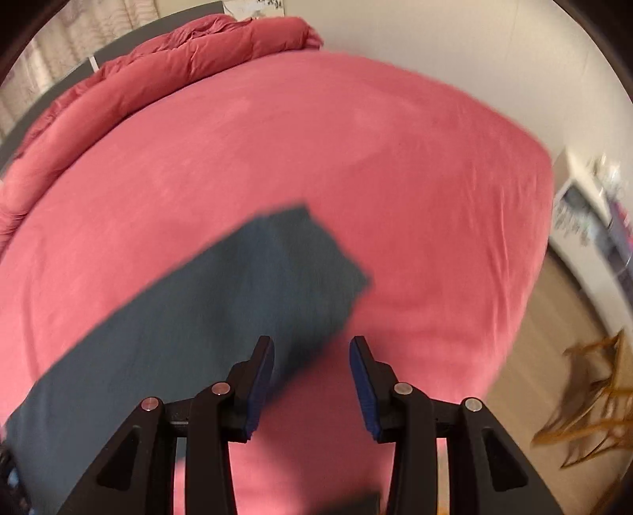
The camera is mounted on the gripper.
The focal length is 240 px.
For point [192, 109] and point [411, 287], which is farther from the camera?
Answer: point [192, 109]
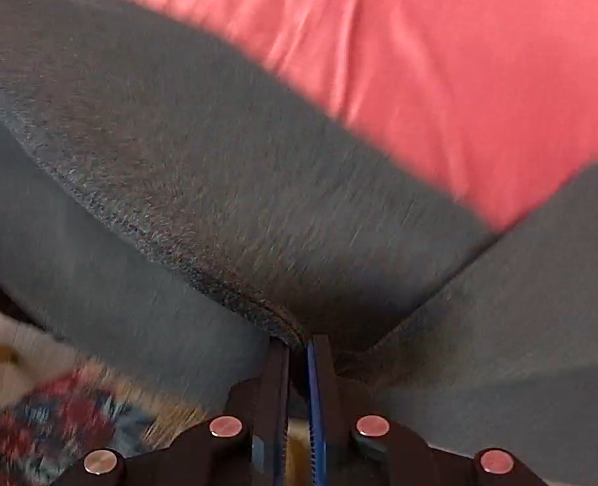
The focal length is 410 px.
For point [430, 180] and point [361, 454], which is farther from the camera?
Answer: point [430, 180]
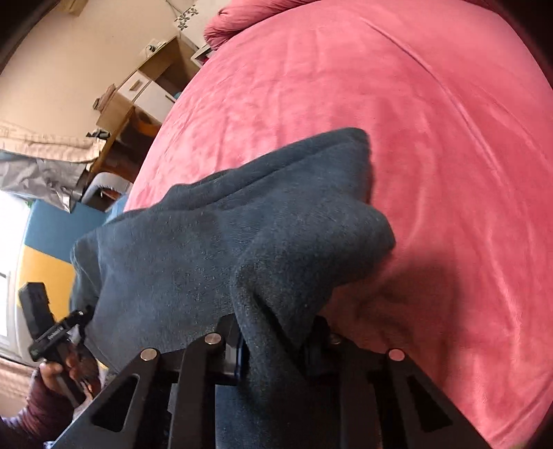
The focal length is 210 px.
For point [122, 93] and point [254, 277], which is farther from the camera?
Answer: point [122, 93]
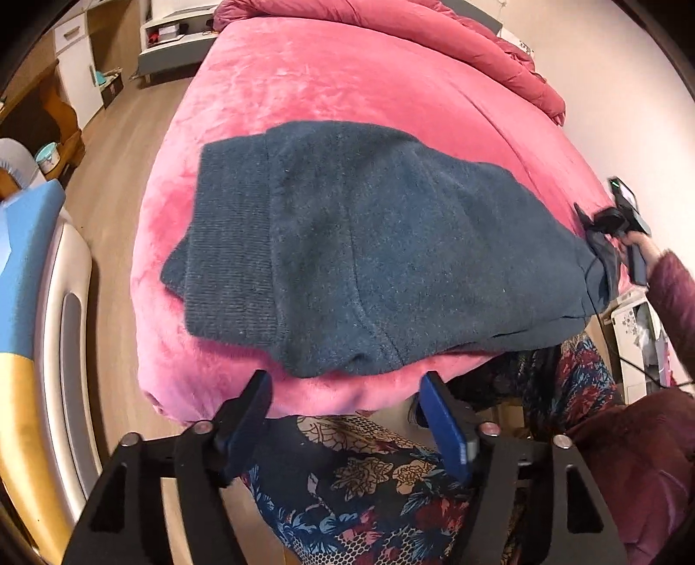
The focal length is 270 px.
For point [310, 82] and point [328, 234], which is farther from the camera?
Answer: point [310, 82]
